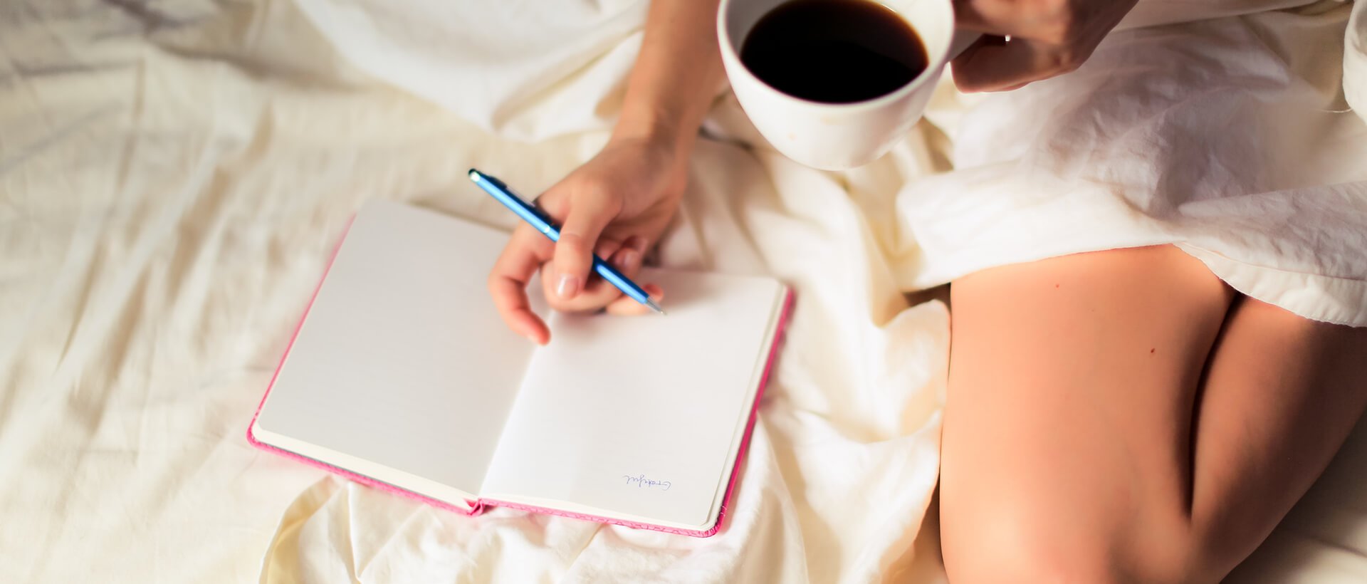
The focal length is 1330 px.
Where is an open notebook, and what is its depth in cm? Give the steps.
Pixel: (510, 394)
Edge pixels: (285, 357), (752, 414)
Apparent size = sqrt((752 - 285)^2 + (414 - 357)^2) = 470 px
Actual size ≈ 26.5 cm
Depth = focal length * actual size / apparent size = 1330 * 26.5 / 470 = 75.0 cm
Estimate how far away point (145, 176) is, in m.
0.834
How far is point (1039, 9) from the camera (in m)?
0.561
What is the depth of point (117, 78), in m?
0.856
